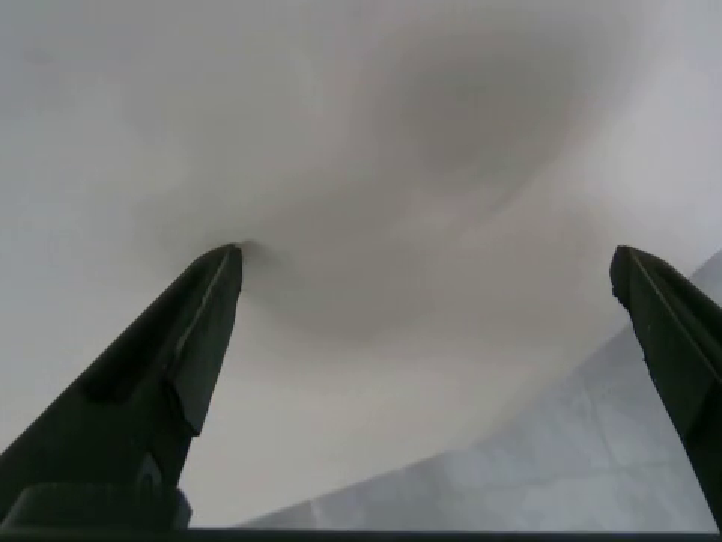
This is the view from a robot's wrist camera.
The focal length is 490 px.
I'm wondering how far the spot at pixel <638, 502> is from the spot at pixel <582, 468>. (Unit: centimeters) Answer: distance from the spot at pixel <582, 468> to the spot at pixel <638, 502> is roughly 7 centimeters
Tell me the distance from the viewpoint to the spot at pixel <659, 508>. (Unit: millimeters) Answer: The spot at pixel <659, 508> has a depth from the camera of 527 millimeters.
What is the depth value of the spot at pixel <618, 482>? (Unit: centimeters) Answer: The distance from the camera to the spot at pixel <618, 482> is 56 centimeters.
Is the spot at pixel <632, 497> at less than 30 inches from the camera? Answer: Yes
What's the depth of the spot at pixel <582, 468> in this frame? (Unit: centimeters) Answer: The distance between the lens and the spot at pixel <582, 468> is 59 centimeters.
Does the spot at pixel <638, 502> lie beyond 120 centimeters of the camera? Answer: No
